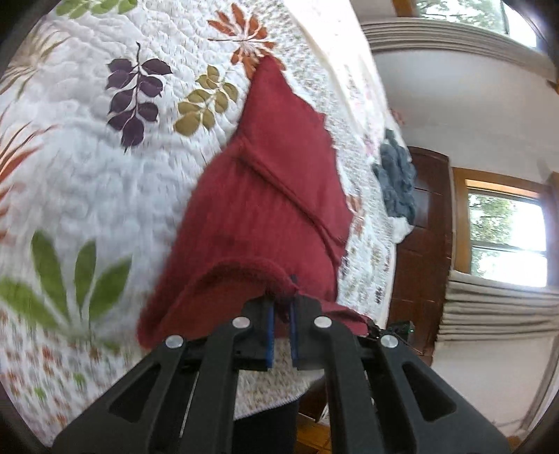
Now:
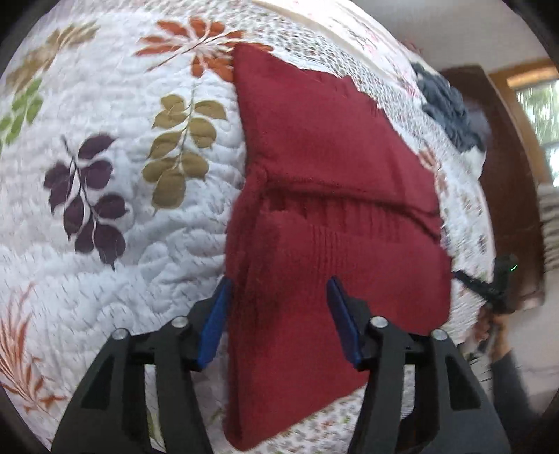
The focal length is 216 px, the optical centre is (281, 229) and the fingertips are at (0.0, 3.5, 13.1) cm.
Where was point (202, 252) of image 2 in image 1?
[188, 171]
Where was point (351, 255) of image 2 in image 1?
[268, 230]
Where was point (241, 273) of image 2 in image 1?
[204, 198]
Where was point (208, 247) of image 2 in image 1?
[192, 171]
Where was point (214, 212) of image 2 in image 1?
[204, 152]
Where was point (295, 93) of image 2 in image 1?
[283, 107]
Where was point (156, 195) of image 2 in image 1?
[179, 122]
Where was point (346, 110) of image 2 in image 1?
[309, 136]
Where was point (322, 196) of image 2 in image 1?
[266, 180]
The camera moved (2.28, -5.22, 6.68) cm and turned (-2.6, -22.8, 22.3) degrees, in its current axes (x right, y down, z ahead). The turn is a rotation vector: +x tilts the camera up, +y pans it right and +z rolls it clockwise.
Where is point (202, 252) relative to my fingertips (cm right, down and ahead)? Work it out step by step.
In image 1: (188, 171)
Lens distortion: small
Without the rotation = (188, 171) rotated by (2.6, 22.8, -22.3) degrees = (262, 187)
Shift in y = 187 − 252 = -65 px
Pixels from centre = 187 − 229 = -42 px
Depth = (focal length × move down − pixels from centre × move ahead) / shift = (216 × (-5.22) − (-42) × 6.68) / (-65) = (-1127.52 − (-280.56)) / (-65) = -846.96 / (-65) = 13.0 cm
Right of the camera ≈ -5.1 cm
Down from the camera ≈ 1.5 cm
From the fingertips = (right, down, depth) − fingertips = (-5.1, 1.5, 13.0) − (0.0, 3.5, 13.1) = (-5.1, -2.0, -0.1) cm
Between the fingers? no
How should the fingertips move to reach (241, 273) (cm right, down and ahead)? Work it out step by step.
In image 1: (204, 198)
Lens distortion: small
Without the rotation = (204, 198) rotated by (2.6, 22.8, -22.3) degrees = (283, 204)
Shift in y = 204 − 273 = -69 px
Pixels from centre = 204 − 229 = -25 px
Depth = (focal length × move down − pixels from centre × move ahead) / shift = (216 × (-5.22) − (-25) × 6.68) / (-69) = (-1127.52 − (-167)) / (-69) = -960.52 / (-69) = 13.9 cm
Right of the camera = (x − centre x) × depth / focal length = (241 − 281) × 13.9 / 216 = -2.6 cm
Down from the camera = (y − centre y) × depth / focal length = (273 − 229) × 13.9 / 216 = 2.8 cm
From the fingertips = (right, down, depth) − fingertips = (-2.6, 2.8, 13.9) − (0.0, 3.5, 13.1) = (-2.6, -0.7, 0.8) cm
Between the fingers? maybe
